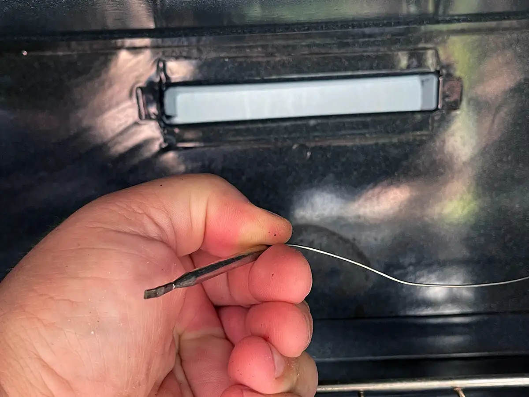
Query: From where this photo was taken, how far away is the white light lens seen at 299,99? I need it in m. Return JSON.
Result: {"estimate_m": 0.299}
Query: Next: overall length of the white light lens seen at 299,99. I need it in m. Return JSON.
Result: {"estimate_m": 0.113}
